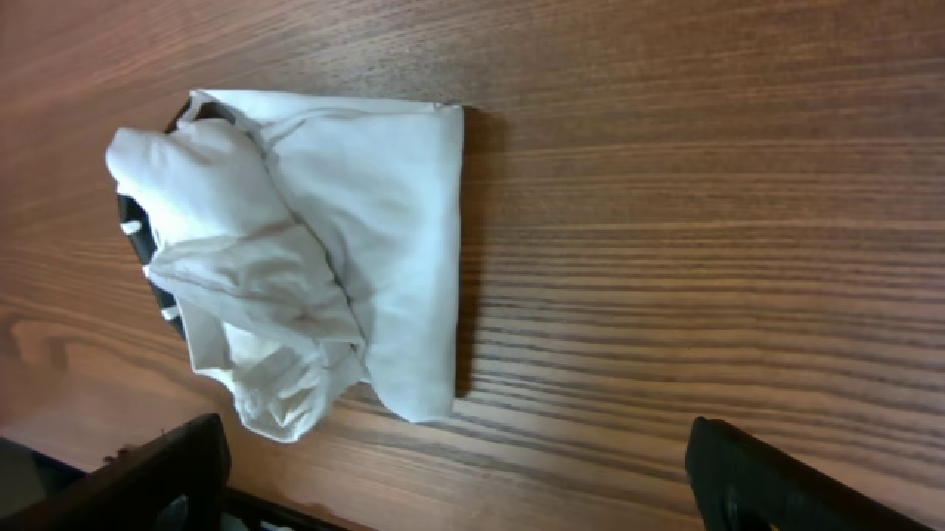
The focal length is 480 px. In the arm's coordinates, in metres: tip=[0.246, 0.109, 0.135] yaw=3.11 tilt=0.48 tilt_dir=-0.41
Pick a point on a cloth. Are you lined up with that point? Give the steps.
Cloth: at (297, 198)
Where the gripper would land: (608, 267)
Offset right in the picture ~ -0.149 m
Offset up in the picture ~ 0.028 m
Picture right, in the arm's axes = (cos(yaw), sin(yaw)) = (cos(3.11), sin(3.11)) = (-1.000, 0.032)
Picture up, in the arm's axes = (-sin(yaw), cos(yaw)) = (-0.032, -1.000)
Move = offset right * picture right + offset up * picture up = -0.149 * (-1.000, 0.032) + 0.028 * (-0.032, -1.000) = (0.148, -0.033) m
New position = tip + move = (0.246, 0.109) + (0.148, -0.033) = (0.394, 0.076) m
Distance to move = sqrt(0.148**2 + (-0.033)**2) = 0.152 m
Lined up (within 0.02 m)? 0.152 >= 0.02, so no
